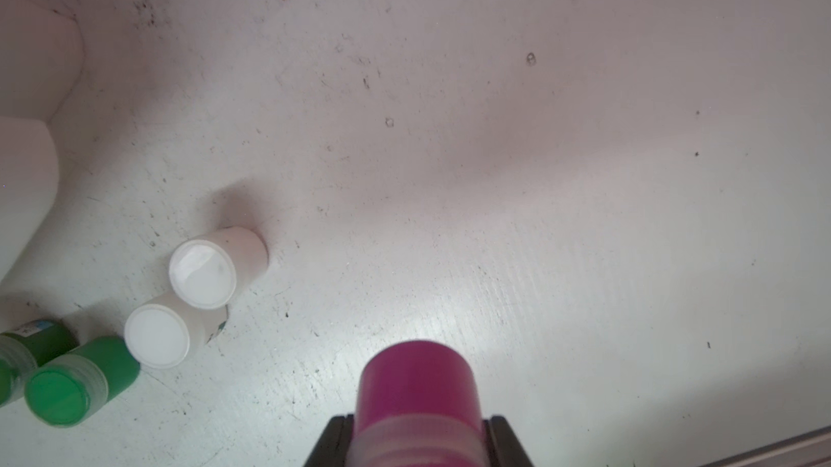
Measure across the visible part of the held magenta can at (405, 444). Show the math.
Actual span ≈ 3.0 cm
Edge pixels: (350, 444), (485, 444)
Apparent span = 485 - 350 = 135 px
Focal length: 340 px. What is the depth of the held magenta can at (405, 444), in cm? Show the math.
Depth = focal length × actual span / apparent span = 340 × 3.0 / 135 = 7.6 cm
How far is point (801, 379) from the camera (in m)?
0.207
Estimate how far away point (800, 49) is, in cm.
17.4
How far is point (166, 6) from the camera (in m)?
0.171
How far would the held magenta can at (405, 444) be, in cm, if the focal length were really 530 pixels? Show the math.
Depth = focal length × actual span / apparent span = 530 × 3.0 / 135 = 11.8 cm
